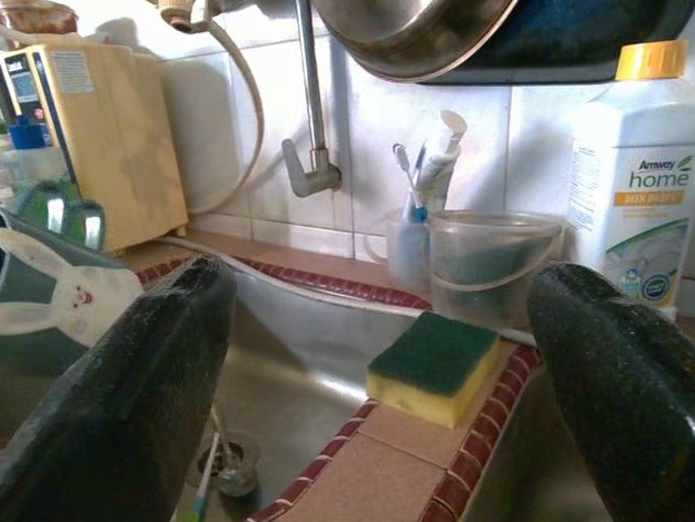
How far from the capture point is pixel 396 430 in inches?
11.39

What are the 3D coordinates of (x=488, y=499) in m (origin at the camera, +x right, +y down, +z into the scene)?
(0.087, 0.147, 0.277)

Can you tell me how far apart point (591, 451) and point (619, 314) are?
0.080 ft

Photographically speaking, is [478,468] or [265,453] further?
[265,453]

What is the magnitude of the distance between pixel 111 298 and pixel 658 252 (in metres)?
0.365

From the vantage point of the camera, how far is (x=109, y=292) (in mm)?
251

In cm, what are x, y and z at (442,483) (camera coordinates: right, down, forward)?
(5.3, 12.5, 25.1)

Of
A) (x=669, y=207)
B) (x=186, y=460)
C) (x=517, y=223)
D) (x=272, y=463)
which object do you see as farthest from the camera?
(x=272, y=463)

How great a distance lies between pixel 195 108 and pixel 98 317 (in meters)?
0.515

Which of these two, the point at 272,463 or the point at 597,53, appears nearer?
the point at 597,53

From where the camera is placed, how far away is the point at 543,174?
42.7 cm

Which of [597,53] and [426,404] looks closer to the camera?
[426,404]

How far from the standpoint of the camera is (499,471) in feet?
0.968

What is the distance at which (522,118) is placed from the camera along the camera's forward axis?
0.422 metres

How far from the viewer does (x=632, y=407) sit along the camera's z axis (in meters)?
0.065

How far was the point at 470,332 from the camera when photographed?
1.137ft

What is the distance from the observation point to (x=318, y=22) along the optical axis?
50.6cm

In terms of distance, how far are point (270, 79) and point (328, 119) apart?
10.3 cm

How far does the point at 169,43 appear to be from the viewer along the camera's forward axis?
0.660 m

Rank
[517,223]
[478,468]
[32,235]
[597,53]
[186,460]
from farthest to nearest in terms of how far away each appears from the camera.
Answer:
1. [517,223]
2. [597,53]
3. [478,468]
4. [32,235]
5. [186,460]

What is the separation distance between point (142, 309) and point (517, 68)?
401 millimetres

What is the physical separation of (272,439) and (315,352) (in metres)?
0.114

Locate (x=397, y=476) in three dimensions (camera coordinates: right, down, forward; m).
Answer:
(0.029, 0.123, 0.256)
